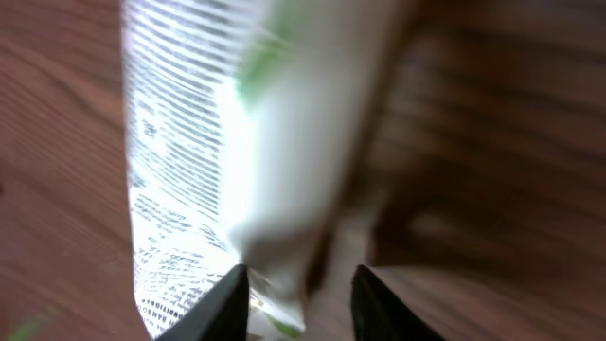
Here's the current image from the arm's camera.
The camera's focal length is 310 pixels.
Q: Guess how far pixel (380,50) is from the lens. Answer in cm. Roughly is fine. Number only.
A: 8
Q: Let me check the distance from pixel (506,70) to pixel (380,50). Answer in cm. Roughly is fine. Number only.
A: 3
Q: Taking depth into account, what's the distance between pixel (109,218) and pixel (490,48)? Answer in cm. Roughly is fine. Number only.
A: 17
